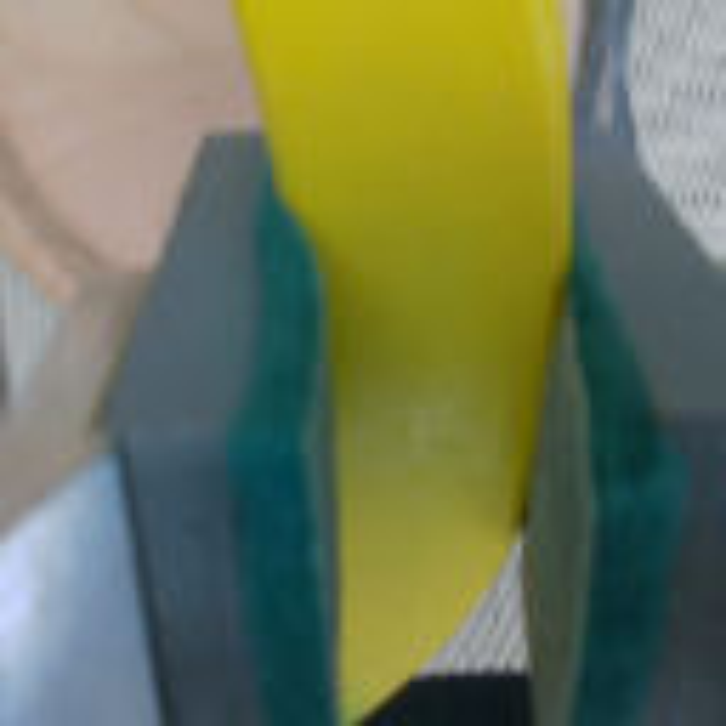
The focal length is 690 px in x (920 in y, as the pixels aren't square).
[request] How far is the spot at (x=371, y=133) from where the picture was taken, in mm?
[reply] 65
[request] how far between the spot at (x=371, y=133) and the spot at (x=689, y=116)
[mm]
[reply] 112
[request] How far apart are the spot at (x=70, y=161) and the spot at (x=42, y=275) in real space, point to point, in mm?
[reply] 20
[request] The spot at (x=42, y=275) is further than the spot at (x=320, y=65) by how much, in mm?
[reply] 87
